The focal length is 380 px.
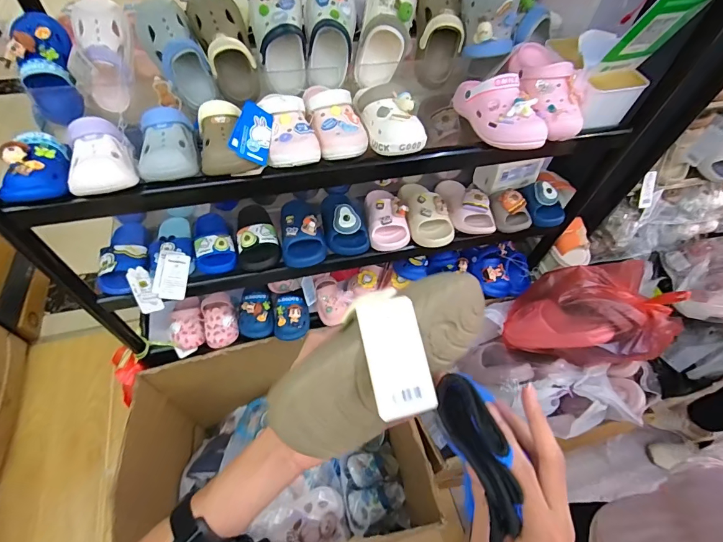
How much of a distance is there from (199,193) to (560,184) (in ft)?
3.052

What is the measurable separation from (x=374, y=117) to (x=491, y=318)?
625 mm

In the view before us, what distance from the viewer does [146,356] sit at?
950 mm

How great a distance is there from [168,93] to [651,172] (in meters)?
1.156

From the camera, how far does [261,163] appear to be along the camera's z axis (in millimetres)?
579

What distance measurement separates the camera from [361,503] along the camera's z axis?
3.427 ft

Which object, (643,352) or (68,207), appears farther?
(643,352)

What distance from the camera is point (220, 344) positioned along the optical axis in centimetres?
94.2

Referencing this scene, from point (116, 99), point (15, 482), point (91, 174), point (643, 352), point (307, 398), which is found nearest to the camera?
point (307, 398)

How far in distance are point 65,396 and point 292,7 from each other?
5.460 feet

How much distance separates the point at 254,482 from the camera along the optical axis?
356 millimetres

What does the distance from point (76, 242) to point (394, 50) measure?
4.845 ft

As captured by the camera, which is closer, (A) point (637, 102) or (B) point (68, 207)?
(B) point (68, 207)

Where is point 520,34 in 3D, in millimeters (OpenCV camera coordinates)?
(308, -459, 747)

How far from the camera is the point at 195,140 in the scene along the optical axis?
0.634m

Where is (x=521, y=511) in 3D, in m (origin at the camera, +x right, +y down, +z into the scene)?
(0.112, 0.169, 0.270)

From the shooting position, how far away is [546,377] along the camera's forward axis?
89.5cm

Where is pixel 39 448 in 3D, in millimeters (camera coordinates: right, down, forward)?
(-1198, 660, 1431)

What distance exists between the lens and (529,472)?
27.4 cm

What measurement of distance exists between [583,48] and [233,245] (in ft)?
2.541

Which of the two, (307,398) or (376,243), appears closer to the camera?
(307,398)

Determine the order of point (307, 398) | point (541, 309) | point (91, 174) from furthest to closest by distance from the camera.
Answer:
point (541, 309) → point (91, 174) → point (307, 398)

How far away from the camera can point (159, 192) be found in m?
0.590
